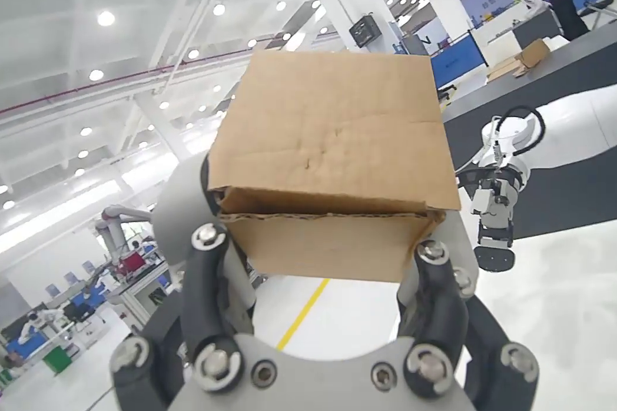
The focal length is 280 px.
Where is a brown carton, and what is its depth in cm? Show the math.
Position in the image: (331, 167)
Edges: (209, 159), (453, 171)
Span in pixels = √((453 - 209)² + (171 - 159)²) = 244 px
Actual span ≈ 7.8 cm
Distance from the camera = focal length · actual span / span in pixels = 280 · 7.8 / 244 = 9.0 cm
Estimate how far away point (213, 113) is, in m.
8.07
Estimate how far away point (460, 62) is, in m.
6.80
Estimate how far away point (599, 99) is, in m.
0.39
